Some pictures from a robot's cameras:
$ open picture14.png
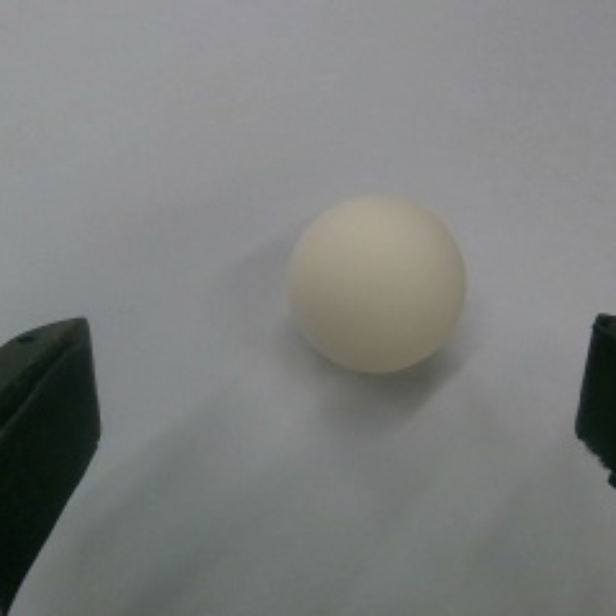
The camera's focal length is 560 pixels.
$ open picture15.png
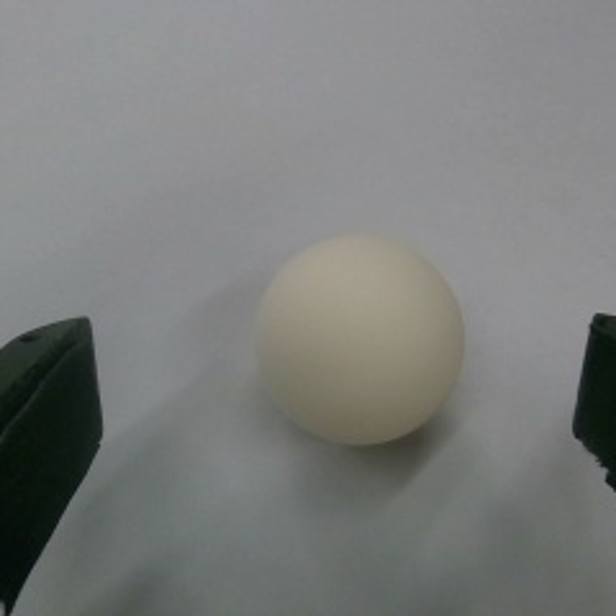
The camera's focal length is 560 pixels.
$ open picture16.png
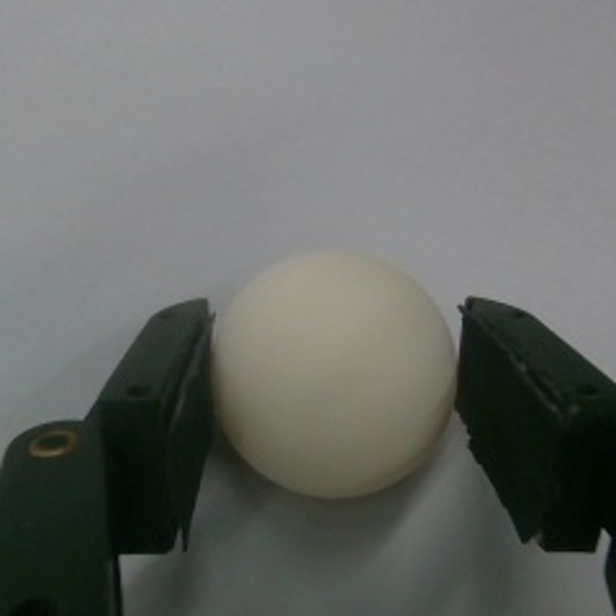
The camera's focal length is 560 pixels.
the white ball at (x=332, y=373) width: 0.03m
